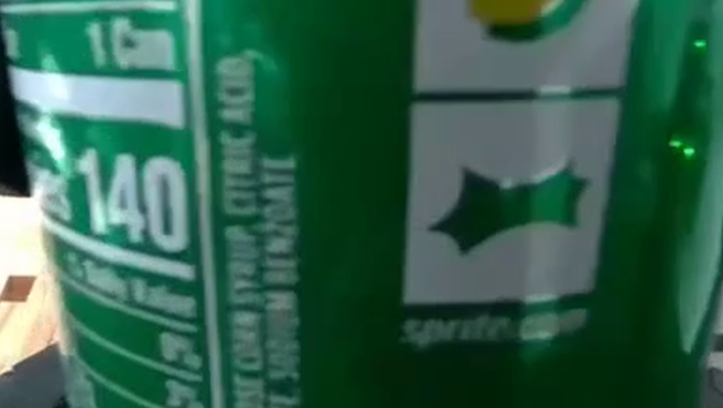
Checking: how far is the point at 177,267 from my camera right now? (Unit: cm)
5.0 cm or so.
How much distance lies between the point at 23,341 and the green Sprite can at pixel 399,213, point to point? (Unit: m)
0.235 m
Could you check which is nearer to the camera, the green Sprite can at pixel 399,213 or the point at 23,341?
The green Sprite can at pixel 399,213 is the nearer one.
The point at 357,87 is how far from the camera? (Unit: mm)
Roughly 45 mm from the viewpoint.
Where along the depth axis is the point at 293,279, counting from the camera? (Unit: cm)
Maybe 4.9 cm.
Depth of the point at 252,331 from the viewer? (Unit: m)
Estimated at 0.050 m.
